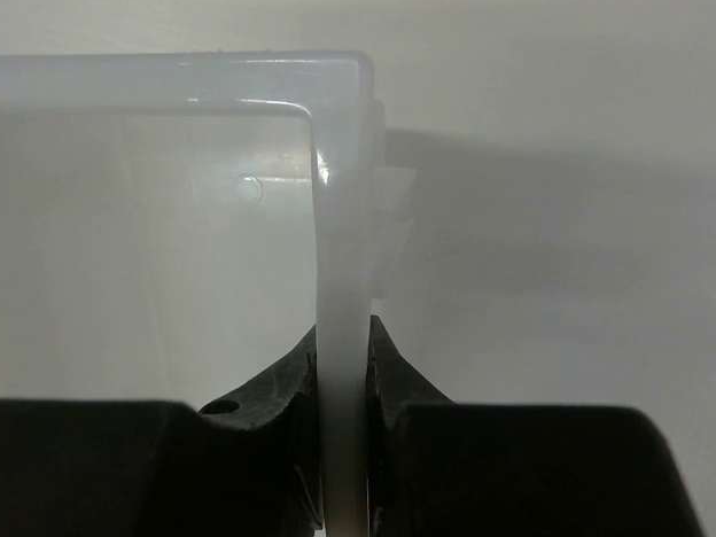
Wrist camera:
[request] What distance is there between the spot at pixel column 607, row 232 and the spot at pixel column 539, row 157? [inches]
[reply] It's about 2.0 inches.
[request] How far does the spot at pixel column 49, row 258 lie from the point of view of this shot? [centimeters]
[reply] The spot at pixel column 49, row 258 sits about 20.1 centimeters away.
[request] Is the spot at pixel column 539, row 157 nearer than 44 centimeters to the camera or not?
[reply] yes
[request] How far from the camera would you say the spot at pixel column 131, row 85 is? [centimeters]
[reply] The spot at pixel column 131, row 85 sits about 11.0 centimeters away.
